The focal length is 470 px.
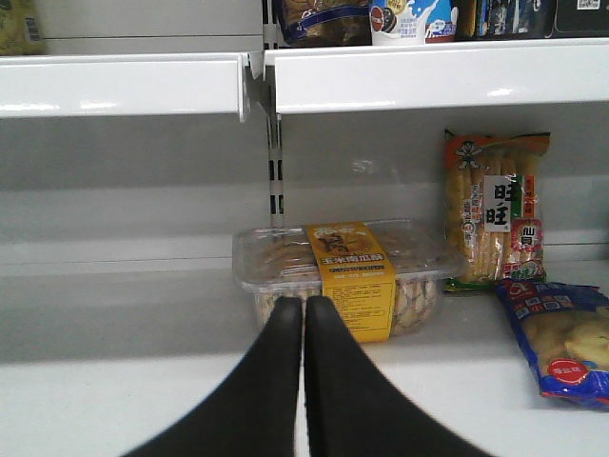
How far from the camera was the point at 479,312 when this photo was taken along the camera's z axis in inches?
21.44

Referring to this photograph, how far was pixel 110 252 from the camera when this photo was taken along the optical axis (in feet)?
2.21

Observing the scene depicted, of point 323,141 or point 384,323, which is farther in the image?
point 323,141

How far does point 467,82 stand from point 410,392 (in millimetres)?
297

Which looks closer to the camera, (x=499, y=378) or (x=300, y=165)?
(x=499, y=378)

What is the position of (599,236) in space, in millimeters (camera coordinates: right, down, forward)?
(422, 33, 672)

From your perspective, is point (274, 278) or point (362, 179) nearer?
point (274, 278)

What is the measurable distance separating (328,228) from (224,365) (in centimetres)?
19.5

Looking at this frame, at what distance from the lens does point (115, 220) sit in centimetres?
65.6

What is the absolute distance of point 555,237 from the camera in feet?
2.20

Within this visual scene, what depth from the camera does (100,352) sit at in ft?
1.64

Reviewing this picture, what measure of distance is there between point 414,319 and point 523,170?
0.24m

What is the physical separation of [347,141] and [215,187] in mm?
189

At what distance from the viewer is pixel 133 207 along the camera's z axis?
2.125ft

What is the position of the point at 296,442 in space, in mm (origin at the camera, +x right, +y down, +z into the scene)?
(-7, 183, 375)

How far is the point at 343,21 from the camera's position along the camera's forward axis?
1.535 ft

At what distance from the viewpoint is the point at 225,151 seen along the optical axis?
619 millimetres
